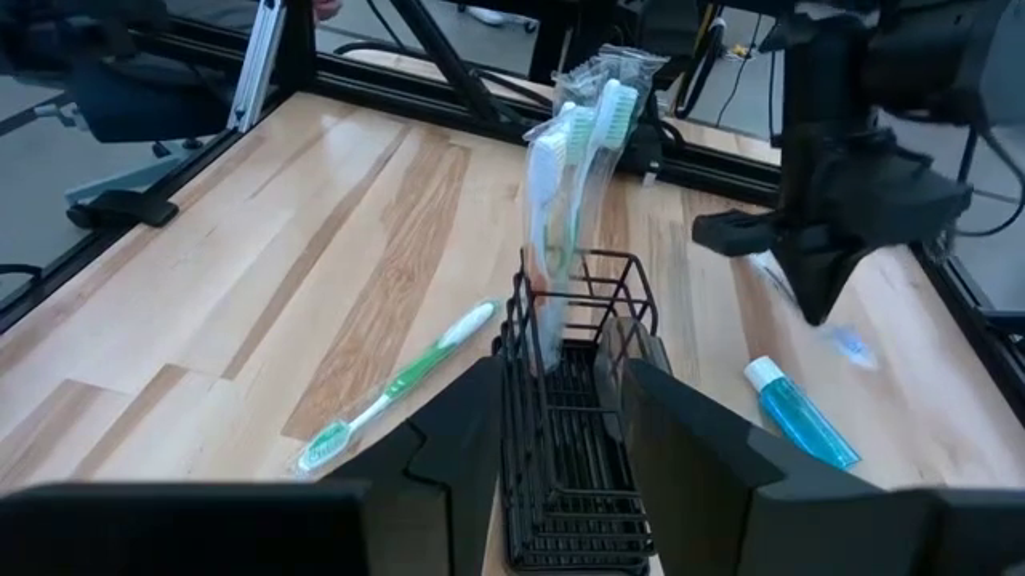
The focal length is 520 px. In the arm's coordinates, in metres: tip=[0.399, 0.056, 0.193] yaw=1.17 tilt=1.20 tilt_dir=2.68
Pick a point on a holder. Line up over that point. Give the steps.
Holder: at (578, 432)
Going straight down, the gripper lands: below the image
Offset right in the image ≈ 0.064 m
Offset up in the image ≈ 0.115 m
Image right, in the arm's axes = (cos(yaw), sin(yaw)) = (cos(1.17), sin(1.17)) = (0.390, 0.921)
Image up, in the arm's axes = (-sin(yaw), cos(yaw)) = (-0.921, 0.390)
Move = offset right × image right + offset up × image up = 0.064 × (0.390, 0.921) + 0.115 × (-0.921, 0.390) = (-0.081, 0.104) m
Target = tip + move = (0.399, 0.056) + (-0.081, 0.104) = (0.318, 0.160) m
Length of the move = √((-0.081)² + 0.104²) = 0.132 m
Lined up before the move (within 0.02 m)? 0.132 ≥ 0.02, so no
